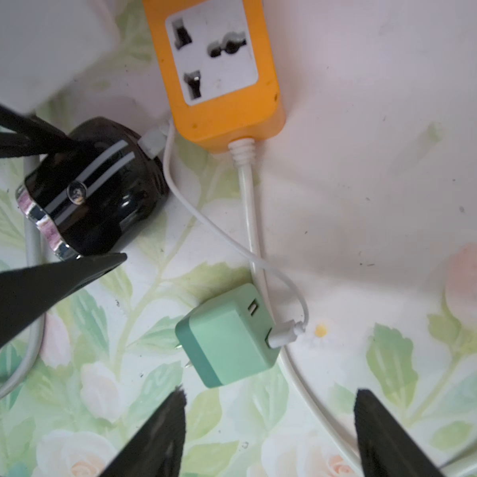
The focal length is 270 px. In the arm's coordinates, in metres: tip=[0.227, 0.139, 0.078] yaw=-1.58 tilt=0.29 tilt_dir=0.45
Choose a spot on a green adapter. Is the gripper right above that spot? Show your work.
Green adapter: at (226, 334)
Spot straight below the gripper: (283, 336)
Error right in the image ≈ -0.029 m
Error up in the image ≈ 0.001 m
Image right, in the arm's axes = (cos(yaw), sin(yaw)) = (cos(-1.58), sin(-1.58)) = (-0.009, -1.000)
Image up, in the arm's axes = (-sin(yaw), cos(yaw)) = (1.000, -0.009)
Move = error right × image right + error up × image up = -0.029 × (-0.009, -1.000) + 0.001 × (1.000, -0.009) = (0.001, 0.029) m
Goal = tip + move = (0.227, 0.139) + (0.001, 0.029) = (0.228, 0.168) m
Distance to move = √(0.001² + 0.029²) = 0.029 m
Lined up (within 0.02 m)? 0.029 ≥ 0.02, so no
